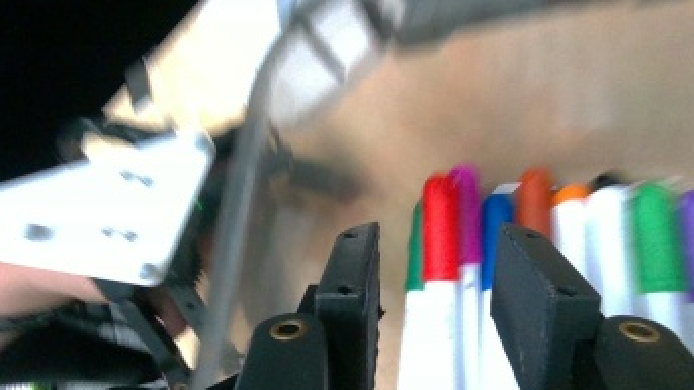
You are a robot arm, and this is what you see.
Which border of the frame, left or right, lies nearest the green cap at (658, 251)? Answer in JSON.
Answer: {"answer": "right"}
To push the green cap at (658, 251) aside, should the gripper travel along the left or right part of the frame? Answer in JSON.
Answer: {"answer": "right"}
